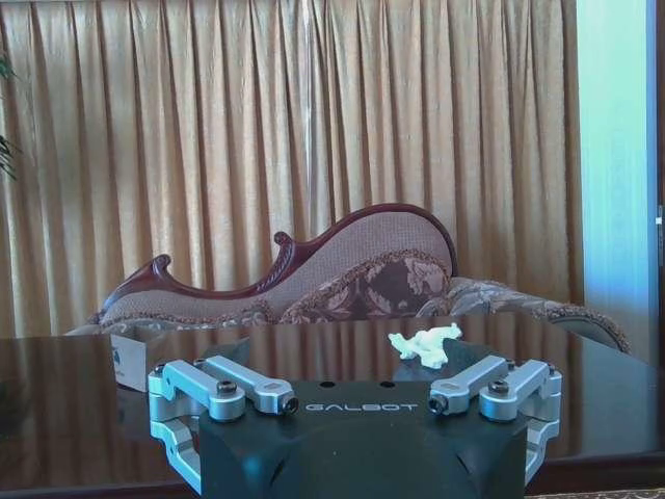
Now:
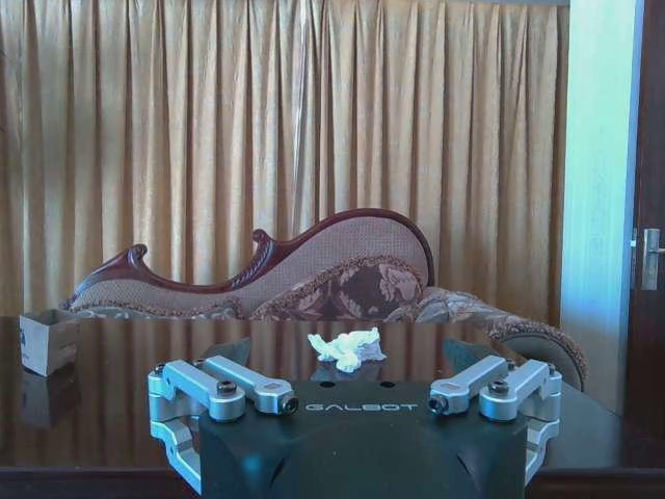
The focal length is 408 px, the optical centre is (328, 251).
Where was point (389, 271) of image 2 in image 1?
[415, 265]
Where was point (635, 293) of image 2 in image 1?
[663, 270]
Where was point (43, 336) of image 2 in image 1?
[139, 353]
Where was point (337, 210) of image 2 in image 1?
[353, 207]
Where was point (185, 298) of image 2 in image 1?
[212, 305]
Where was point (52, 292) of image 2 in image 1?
[77, 308]
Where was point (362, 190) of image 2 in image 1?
[376, 186]
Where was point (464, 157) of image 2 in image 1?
[476, 145]
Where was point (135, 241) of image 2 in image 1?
[155, 251]
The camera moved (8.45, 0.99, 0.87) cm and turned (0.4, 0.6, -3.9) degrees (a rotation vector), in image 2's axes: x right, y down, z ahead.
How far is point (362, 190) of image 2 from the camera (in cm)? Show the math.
In image 1: (376, 186)
Lens distortion: small
With the camera's turn undone = (376, 186) rotated by (-0.4, -0.6, 3.9) degrees = (376, 192)
Parallax in x = 376 - 362 = 14 px
Pixels from centre = 376 - 328 = 48 px
Depth = (focal length · move right - pixels from centre · move ahead) / parallax = (408 · 8.45 - 48 · 0.87) / 14 = (3447.6 - 41.76) / 14 = 3405.84 / 14 = 243.3 cm
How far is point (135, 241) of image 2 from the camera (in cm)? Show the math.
In image 1: (155, 251)
Lens distortion: small
With the camera's turn undone = (155, 251) rotated by (-0.4, -0.6, 3.9) degrees = (150, 242)
Parallax in x = 150 - 135 = 15 px
Pixels from centre = 150 - 328 = -178 px
Depth = (focal length · move right - pixels from centre · move ahead) / parallax = (408 · 8.45 - (-178) · 0.87) / 15 = (3447.6 - (-154.86)) / 15 = 3602.46 / 15 = 240.2 cm
